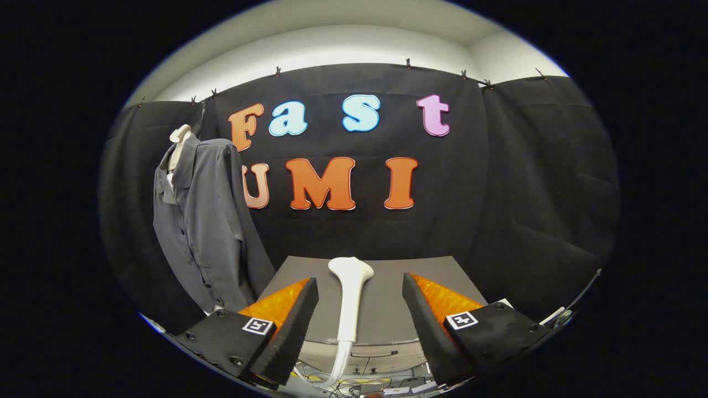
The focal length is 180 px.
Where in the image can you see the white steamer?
(349, 298)

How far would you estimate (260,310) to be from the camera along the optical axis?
0.073 metres

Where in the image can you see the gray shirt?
(204, 221)

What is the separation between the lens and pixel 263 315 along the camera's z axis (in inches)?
2.69
